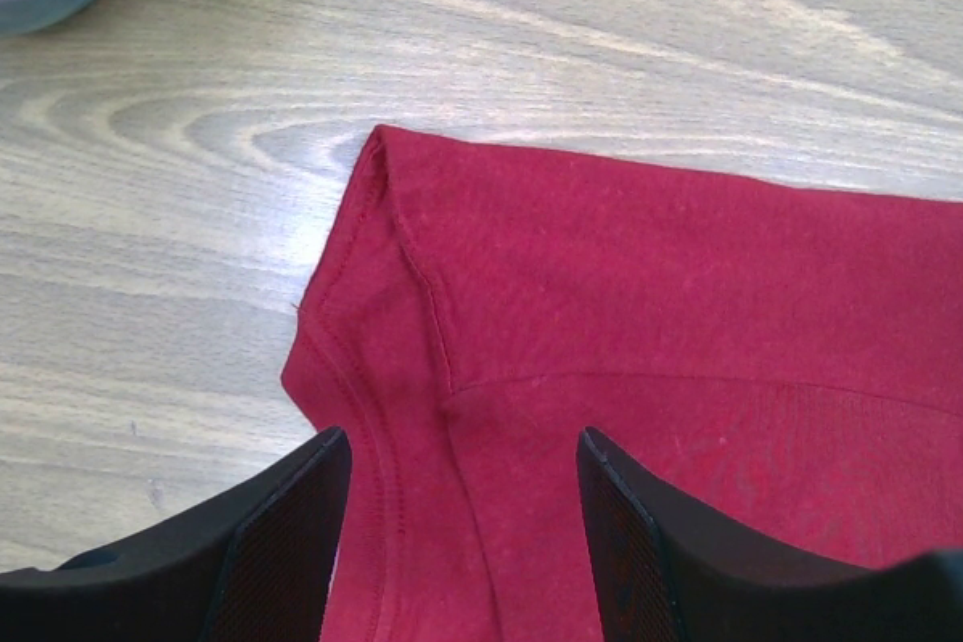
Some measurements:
Picture-wise, does getting the red cloth at (783, 346) to the teal basket at (8, 0) require moving it down or up?
up
Is the red cloth at (783, 346) to the right of the teal basket at (8, 0) or to the left of it, in the image?
right
